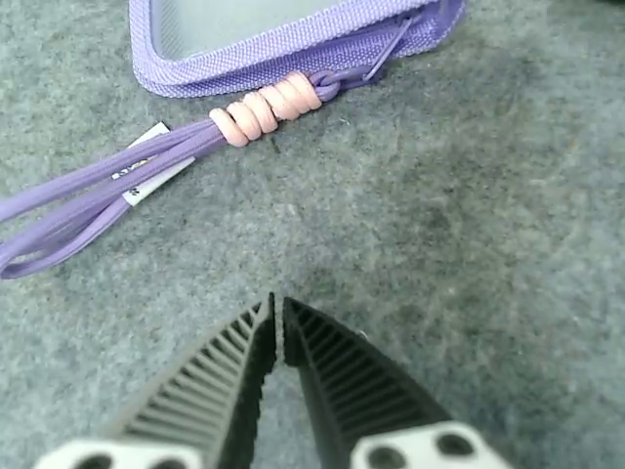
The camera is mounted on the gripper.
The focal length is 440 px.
1. For the log: distance between the spot at pixel (415,200) and the spot at pixel (388,314)?
[A] 3.5 inches
[B] 1.6 inches
[B] 1.6 inches
2. Can you tell how far the spot at pixel (415,200) is from the camera?
[A] 6.2 inches
[B] 13.6 inches
[C] 29.7 inches
[A] 6.2 inches
3. Which is closer: the spot at pixel (388,314), the spot at pixel (229,345)?
[A] the spot at pixel (388,314)
[B] the spot at pixel (229,345)
[B] the spot at pixel (229,345)
4. Compare the depth of the spot at pixel (414,372) and the spot at pixel (211,147). Which is farther?
[A] the spot at pixel (414,372)
[B] the spot at pixel (211,147)
[B] the spot at pixel (211,147)
5. Estimate how far from the lens the pink coil at (269,105) is.
[A] 6.4 inches
[B] 10.0 inches
[C] 23.9 inches
[D] 15.4 inches
[A] 6.4 inches
6. is the camera less than 3 inches away from the spot at pixel (284,211)
[A] Yes
[B] No
[B] No
